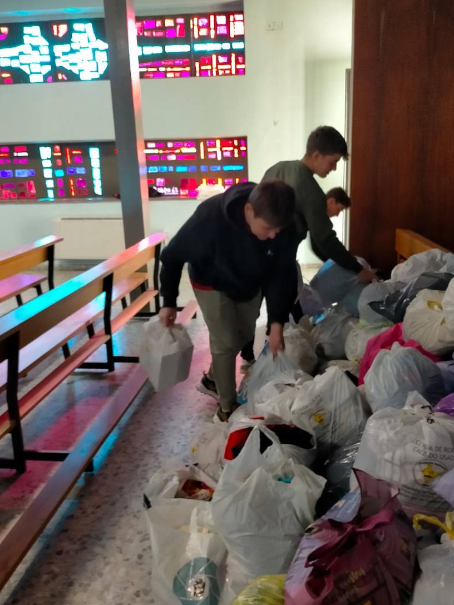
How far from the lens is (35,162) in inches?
260

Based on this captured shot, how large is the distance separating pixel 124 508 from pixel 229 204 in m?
1.20

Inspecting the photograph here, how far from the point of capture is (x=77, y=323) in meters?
3.01

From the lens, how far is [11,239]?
6597mm

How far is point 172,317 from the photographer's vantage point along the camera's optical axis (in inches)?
94.8

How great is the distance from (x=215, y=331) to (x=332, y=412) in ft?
2.71

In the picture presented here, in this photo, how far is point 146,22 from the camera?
238 inches

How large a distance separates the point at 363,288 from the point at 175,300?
1037 mm

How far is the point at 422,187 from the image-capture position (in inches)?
131

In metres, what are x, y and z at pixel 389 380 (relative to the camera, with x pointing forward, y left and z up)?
(1.67, -0.51, -0.24)

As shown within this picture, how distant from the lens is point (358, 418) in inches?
66.1

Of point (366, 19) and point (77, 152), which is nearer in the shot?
point (366, 19)

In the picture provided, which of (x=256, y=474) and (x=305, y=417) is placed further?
(x=305, y=417)

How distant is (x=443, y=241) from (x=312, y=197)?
1.26m

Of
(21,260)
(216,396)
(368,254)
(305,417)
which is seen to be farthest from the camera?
(21,260)

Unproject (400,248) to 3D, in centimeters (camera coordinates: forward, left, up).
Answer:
(327, -105, 33)

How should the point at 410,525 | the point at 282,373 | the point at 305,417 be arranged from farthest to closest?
the point at 282,373 > the point at 305,417 > the point at 410,525

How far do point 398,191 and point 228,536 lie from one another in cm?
269

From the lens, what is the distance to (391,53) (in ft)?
10.4

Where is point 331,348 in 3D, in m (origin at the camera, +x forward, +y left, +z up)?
(2.74, -0.53, -0.23)

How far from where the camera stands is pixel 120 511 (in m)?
2.01

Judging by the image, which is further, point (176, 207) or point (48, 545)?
point (176, 207)

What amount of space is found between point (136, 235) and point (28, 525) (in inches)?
117
